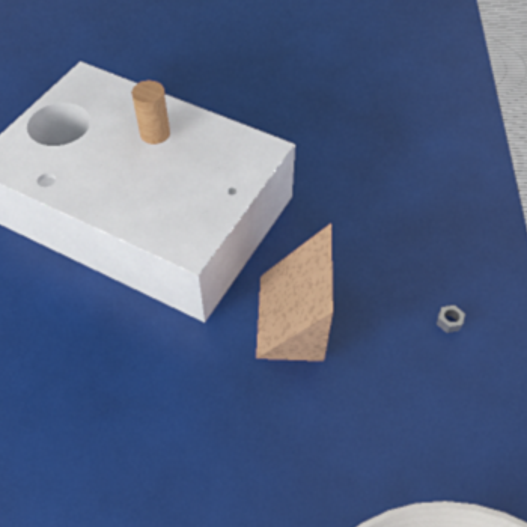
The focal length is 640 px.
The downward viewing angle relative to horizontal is 54°.
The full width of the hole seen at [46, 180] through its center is 1.3 cm.
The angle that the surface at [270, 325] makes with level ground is 54°.
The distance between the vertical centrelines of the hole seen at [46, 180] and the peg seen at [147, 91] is 8.5 cm.
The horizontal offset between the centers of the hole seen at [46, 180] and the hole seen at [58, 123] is 5.6 cm.
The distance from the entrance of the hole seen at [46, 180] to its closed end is 0.4 cm.
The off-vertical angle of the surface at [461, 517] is 19°.
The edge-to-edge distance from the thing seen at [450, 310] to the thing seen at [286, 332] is 8.0 cm.
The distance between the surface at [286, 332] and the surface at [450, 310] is 12.2 cm.
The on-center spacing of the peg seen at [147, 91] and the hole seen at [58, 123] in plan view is 7.3 cm.
